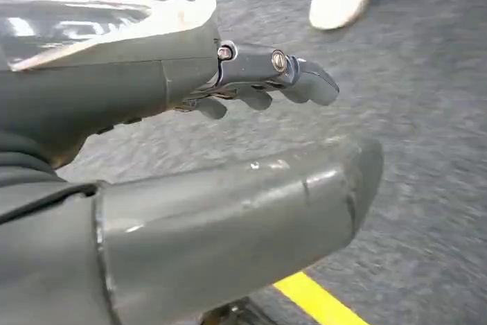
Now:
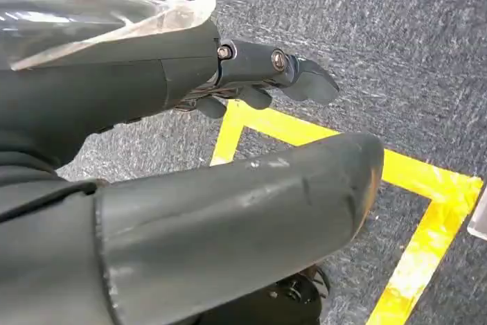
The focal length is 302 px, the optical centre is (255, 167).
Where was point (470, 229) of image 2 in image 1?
out of view
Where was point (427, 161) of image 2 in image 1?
[352, 310]
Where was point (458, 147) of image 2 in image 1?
[380, 306]
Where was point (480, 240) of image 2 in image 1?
out of view
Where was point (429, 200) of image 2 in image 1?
out of view
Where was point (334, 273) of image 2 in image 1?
out of view
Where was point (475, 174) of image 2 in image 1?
out of view
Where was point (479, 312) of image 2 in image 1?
out of view
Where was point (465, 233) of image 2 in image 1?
out of view
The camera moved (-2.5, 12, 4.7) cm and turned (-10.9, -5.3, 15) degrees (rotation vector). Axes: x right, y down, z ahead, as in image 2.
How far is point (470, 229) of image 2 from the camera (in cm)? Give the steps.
Match in image 1: out of view, so can't triangulate
Depth by eye ≈ 56.4 cm
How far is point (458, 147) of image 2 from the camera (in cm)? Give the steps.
Match in image 1: (380, 306)
Lens distortion: small
Corrected for the turn = (380, 306) rotated by (10.9, 5.3, -15) degrees = (430, 207)
Shift in y = 207 − 147 = 60 px
Pixels from centre = 207 − 167 = 40 px
Depth = (focal length × move down − pixels from centre × move ahead) / shift = (302 × 12 − 40 × 4.7) / 60 = (3624 − 188) / 60 = 3436 / 60 = 57.3 cm
